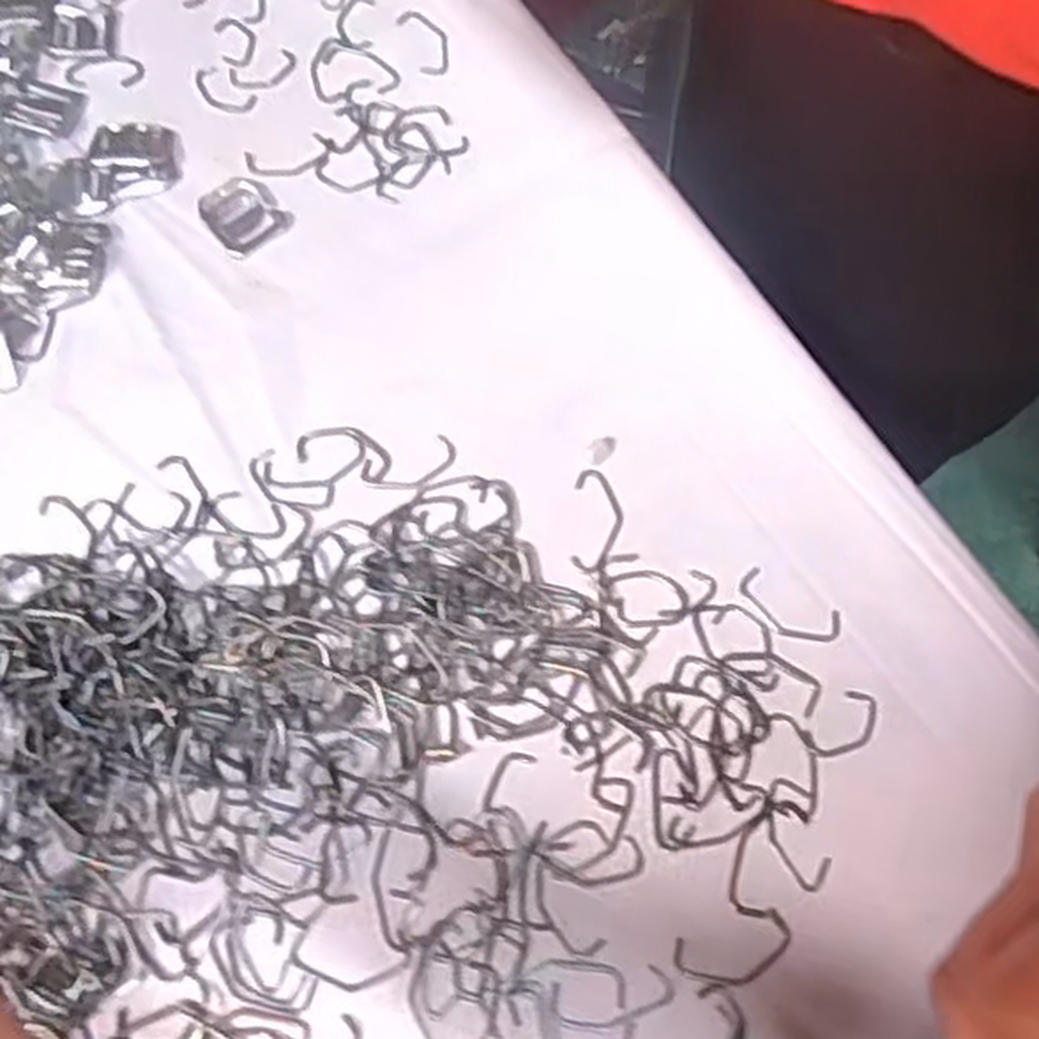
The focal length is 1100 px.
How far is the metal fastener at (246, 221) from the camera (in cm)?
49.4
